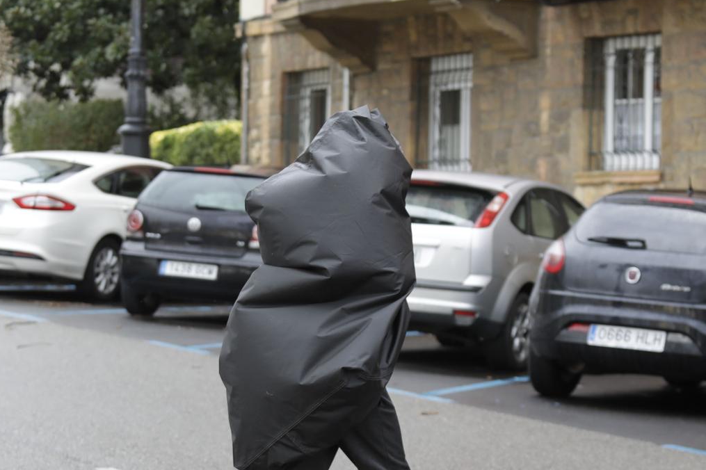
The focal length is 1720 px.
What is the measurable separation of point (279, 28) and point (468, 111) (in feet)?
14.2

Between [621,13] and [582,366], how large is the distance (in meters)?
9.94

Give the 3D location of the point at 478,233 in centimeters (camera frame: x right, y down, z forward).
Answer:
(98, -1, 1361)

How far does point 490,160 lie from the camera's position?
2285 cm

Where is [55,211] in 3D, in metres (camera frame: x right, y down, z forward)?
(-2.98, -0.24, 17.15)

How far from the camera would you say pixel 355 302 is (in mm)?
5379

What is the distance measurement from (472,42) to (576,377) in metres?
11.2

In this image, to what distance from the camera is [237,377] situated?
5.43 metres

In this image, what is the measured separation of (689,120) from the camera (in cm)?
2022

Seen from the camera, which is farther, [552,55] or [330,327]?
[552,55]

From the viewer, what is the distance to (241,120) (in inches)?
1126

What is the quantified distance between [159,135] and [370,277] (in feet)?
94.4

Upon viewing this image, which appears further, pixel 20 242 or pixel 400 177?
pixel 20 242

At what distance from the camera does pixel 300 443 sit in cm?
538

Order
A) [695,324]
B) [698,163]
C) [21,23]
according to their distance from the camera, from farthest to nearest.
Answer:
[21,23]
[698,163]
[695,324]

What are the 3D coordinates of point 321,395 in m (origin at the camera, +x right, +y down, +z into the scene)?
(-0.10, 0.50, 5.32)

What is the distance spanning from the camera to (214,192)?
16.1 m

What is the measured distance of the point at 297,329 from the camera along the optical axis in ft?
17.5

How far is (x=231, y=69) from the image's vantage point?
35165 mm

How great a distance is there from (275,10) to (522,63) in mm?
4036

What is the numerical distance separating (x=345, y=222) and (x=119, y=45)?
29287 mm

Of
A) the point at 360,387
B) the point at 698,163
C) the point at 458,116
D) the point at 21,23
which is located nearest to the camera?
the point at 360,387

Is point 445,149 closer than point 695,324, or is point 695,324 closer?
point 695,324
